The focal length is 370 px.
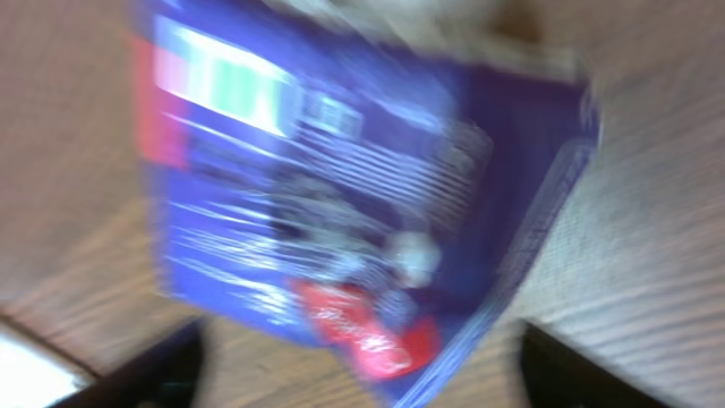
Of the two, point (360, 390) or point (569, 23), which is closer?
point (569, 23)

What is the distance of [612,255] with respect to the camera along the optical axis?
0.158 m

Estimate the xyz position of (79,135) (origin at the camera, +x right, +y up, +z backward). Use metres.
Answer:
(-0.143, 0.034, -0.187)

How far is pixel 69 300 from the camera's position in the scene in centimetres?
26.4

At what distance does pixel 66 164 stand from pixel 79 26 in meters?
0.080

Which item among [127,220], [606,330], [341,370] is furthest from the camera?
[341,370]

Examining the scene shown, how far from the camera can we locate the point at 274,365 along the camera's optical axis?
25.0 centimetres

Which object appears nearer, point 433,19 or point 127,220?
point 433,19

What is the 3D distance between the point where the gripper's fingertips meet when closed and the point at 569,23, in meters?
0.119

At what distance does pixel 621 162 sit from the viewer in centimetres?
13.8

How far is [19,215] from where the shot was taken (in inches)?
9.01

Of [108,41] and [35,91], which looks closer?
[108,41]

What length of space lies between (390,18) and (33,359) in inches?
16.17

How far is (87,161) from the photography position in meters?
0.194

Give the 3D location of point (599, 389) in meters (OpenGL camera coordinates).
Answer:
(0.039, -0.031, -0.060)

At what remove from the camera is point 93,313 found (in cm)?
26.6

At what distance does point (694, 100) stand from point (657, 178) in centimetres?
2.9

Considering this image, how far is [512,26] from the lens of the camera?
0.124m

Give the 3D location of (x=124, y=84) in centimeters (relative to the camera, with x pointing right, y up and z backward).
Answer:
(-10.8, 5.4, -16.7)

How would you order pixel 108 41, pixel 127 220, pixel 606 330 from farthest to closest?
pixel 127 220, pixel 606 330, pixel 108 41

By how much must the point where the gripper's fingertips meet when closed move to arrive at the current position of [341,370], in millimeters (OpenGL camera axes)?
(-11, -74, -143)

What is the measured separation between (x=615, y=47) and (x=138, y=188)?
0.727 ft

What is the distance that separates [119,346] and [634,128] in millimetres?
350

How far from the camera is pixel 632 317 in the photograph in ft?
0.561

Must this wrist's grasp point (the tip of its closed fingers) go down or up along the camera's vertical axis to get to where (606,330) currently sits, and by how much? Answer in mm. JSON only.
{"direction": "down", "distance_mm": 28}

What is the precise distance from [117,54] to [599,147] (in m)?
0.203

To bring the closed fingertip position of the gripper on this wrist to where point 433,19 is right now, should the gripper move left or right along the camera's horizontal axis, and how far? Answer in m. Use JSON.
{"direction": "right", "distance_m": 0.026}
